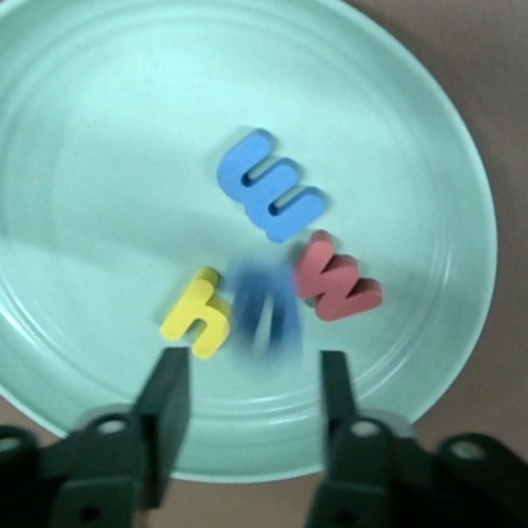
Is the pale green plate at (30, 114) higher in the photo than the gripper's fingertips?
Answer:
Yes.
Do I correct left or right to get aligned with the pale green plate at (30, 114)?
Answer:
Left, I think.
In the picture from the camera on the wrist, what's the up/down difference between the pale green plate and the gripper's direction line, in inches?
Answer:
3.2 inches up in the wrist view.
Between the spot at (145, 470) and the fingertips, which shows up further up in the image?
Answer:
The fingertips are further up in the image.
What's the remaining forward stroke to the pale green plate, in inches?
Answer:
I'd say 1.7 inches.
